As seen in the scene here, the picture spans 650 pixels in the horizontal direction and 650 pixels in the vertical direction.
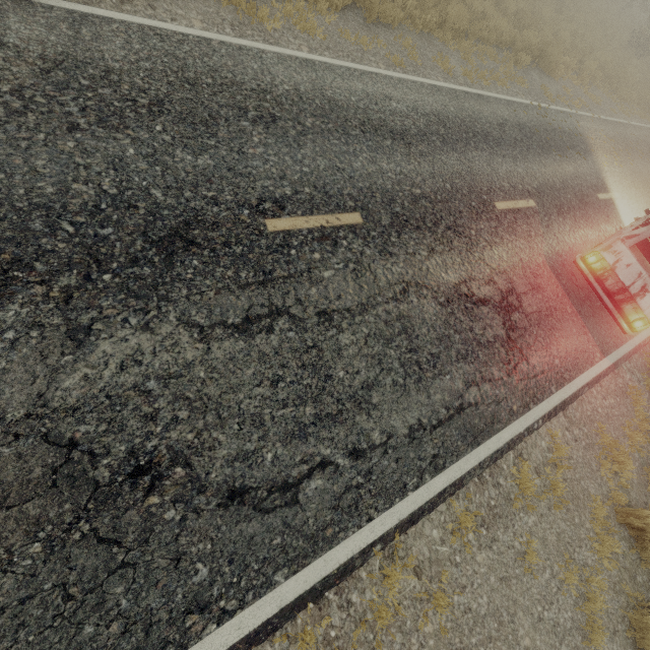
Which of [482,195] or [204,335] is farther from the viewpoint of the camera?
[482,195]

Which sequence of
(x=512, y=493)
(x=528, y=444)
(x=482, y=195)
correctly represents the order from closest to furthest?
(x=512, y=493) < (x=528, y=444) < (x=482, y=195)

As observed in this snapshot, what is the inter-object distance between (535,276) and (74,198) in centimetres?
719

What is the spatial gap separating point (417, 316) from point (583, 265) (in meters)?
3.97

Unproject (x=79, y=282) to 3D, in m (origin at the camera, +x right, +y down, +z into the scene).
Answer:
(-2.24, -0.38, 2.96)

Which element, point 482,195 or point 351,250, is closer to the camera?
point 351,250

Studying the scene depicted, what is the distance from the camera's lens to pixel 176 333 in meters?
3.15

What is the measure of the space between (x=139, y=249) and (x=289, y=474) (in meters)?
2.71

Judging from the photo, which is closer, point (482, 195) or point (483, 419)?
point (483, 419)

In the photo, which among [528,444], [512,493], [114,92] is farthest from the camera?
[528,444]

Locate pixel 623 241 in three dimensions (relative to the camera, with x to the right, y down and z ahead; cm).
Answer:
(570, -160, 622)

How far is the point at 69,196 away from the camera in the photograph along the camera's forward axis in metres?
3.21

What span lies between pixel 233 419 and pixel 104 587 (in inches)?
57.0

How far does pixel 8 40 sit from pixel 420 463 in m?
6.70

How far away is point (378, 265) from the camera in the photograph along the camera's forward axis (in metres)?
4.60

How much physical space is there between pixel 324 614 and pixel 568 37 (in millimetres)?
21550

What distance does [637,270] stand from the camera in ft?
19.7

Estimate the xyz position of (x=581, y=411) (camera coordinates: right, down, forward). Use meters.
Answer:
(4.48, 1.52, 5.68)

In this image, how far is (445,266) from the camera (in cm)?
520

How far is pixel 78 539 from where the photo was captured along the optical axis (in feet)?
7.85

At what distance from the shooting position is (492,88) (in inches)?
372

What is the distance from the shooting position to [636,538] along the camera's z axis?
201 inches

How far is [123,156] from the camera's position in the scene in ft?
11.8
